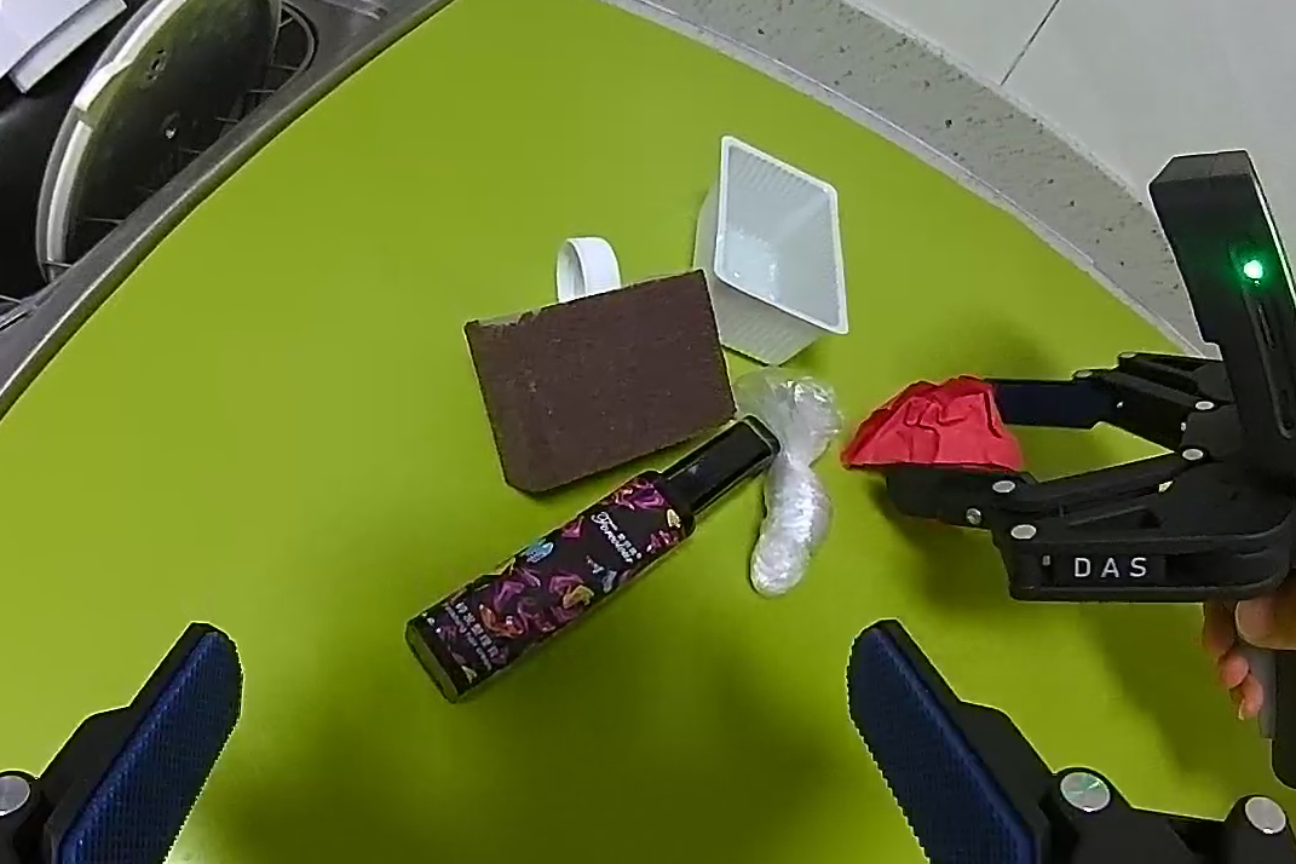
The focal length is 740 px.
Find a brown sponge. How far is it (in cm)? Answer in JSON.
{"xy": [600, 381], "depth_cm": 20.6}
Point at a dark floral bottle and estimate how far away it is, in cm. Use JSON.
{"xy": [568, 572], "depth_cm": 18.7}
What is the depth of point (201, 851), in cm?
14.9
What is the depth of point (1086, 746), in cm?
21.6
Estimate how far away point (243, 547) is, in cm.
19.2
